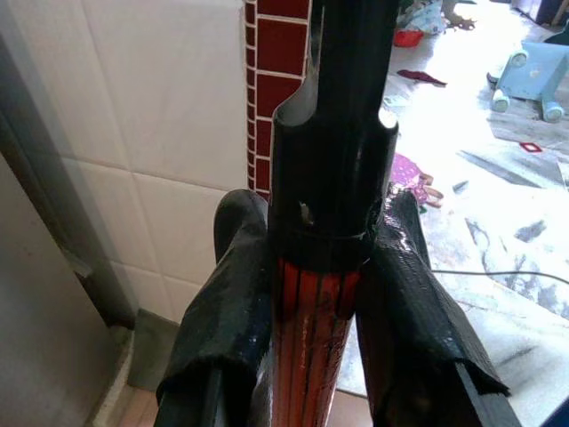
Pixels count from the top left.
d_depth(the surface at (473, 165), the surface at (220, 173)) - 0.958 meters.
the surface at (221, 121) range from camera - 0.428 meters.
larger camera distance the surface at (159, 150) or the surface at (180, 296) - The surface at (180, 296).
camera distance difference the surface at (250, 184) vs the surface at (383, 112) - 0.408 meters.
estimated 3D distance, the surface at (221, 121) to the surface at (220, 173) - 0.077 meters.
